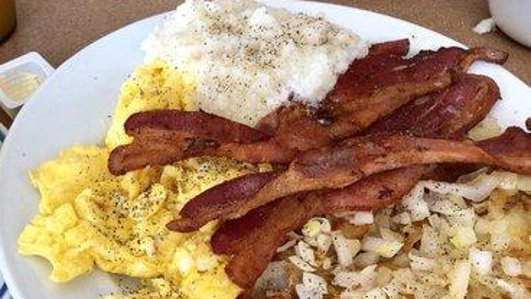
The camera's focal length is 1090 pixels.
Roughly how long would you say the crispy bacon at <296, 122> is?
I'd say 6.8 inches.
Which object, the yellow scrambled egg pile or the butter pat container at <16, 80>, has more distance to the camera?
The butter pat container is farther.
